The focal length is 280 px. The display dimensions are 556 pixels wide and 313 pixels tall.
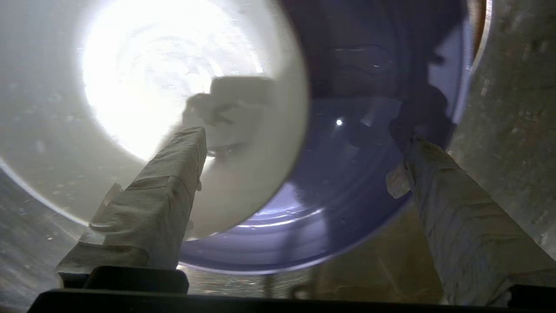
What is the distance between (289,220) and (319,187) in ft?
0.090

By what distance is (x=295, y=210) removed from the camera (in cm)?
17.2

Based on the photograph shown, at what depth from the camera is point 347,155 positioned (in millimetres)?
164

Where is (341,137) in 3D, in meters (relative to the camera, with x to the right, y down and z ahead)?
(0.035, -0.012, 0.161)

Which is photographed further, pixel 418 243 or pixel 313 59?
pixel 418 243

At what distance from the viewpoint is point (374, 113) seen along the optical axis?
15.4 cm

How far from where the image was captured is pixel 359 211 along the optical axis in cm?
16.2

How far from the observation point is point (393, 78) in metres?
0.145

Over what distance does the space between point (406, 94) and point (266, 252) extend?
0.118 m

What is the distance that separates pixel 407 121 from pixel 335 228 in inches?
2.83

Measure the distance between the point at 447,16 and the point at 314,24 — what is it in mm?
62

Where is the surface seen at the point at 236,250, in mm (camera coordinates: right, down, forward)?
(-26, 55, 167)

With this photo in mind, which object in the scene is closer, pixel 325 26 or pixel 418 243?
pixel 325 26

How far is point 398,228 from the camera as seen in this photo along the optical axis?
0.190 metres

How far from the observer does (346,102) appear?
0.503ft

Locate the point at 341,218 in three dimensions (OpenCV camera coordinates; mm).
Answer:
(36, 36, 166)

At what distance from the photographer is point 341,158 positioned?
16.5 cm

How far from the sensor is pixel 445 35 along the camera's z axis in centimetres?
13.1

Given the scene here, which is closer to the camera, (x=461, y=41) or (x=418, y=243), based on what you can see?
(x=461, y=41)

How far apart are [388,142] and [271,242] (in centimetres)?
9.0

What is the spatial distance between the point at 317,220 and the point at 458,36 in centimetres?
11.9
